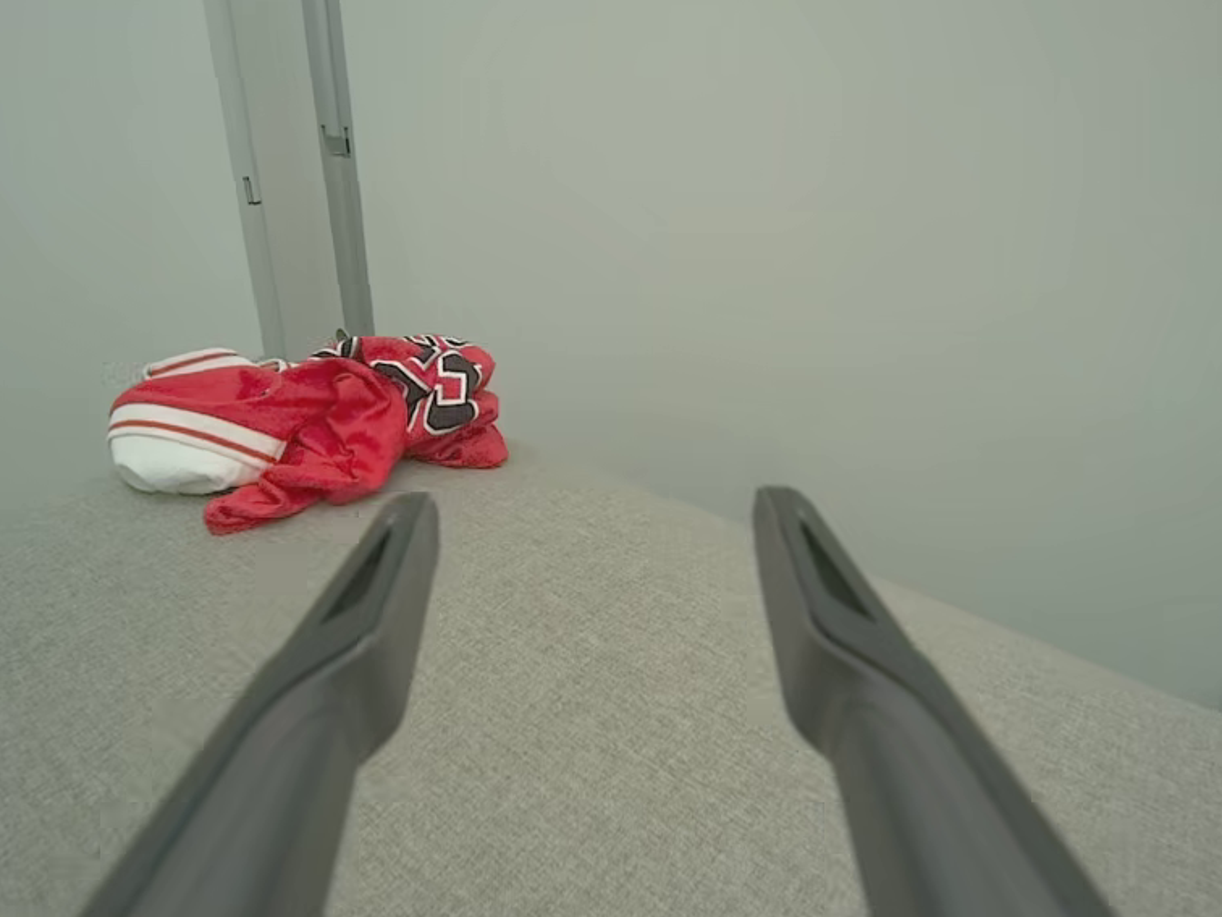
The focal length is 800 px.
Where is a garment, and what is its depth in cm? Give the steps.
Location: (275, 434)
Edges: (115, 463), (486, 381)
Span in the image = √((486 − 115)² + (463 − 381)²) = 380 px
True span ≈ 20.7 cm
Distance from the camera = focal length × true span / span in the image = 800 × 20.7 / 380 = 43.6 cm
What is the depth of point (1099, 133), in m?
0.475
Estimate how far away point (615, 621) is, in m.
0.328
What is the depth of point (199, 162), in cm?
85.1
